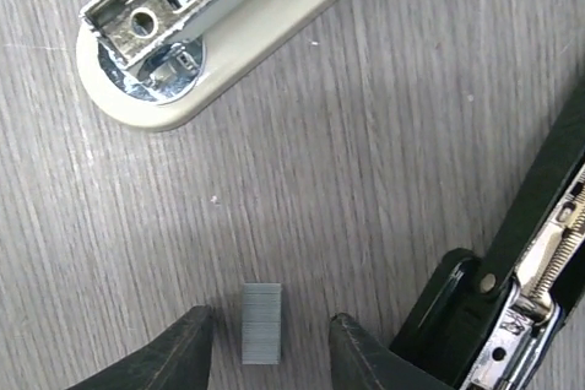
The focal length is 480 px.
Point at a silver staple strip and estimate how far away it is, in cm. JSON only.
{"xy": [260, 296], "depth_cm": 15.1}
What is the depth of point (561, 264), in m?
0.13
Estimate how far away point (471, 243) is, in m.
0.15
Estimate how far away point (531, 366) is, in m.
0.13
